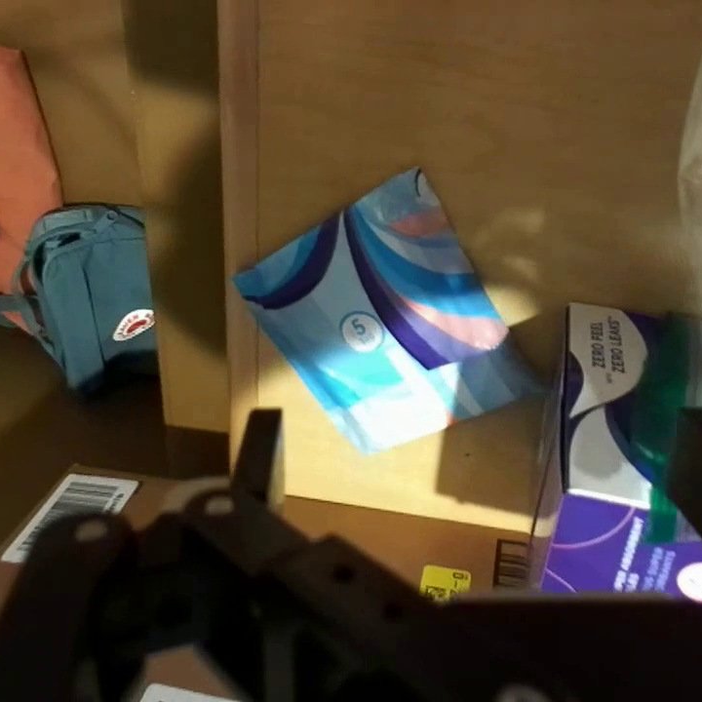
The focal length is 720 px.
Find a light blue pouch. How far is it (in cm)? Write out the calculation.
Location: (366, 298)
Edges: (324, 221), (440, 429)
Size in the image = sqrt((440 - 324)**2 + (429 - 221)**2) = 238 px
Actual size ~ 12.8 cm
Distance = focal length * actual size / size in the image = 720 * 12.8 / 238 = 38.7 cm
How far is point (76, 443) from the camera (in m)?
0.736
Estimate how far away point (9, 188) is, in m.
0.711
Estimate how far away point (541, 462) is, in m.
0.358
